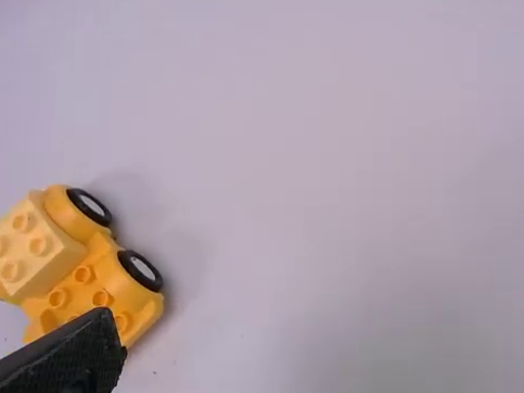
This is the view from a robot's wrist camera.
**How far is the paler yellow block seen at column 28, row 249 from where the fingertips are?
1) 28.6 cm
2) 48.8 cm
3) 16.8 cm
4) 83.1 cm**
3) 16.8 cm

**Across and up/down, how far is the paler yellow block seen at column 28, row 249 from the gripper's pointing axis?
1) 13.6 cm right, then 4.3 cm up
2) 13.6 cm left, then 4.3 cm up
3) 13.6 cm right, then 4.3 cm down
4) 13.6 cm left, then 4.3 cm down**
4) 13.6 cm left, then 4.3 cm down

